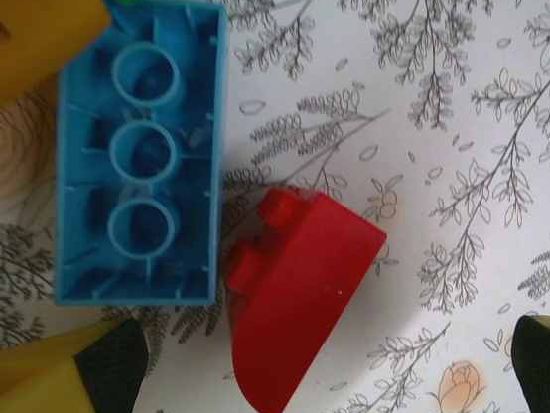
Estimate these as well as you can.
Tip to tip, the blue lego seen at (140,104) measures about six centimetres.
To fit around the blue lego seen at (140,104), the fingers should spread three centimetres.
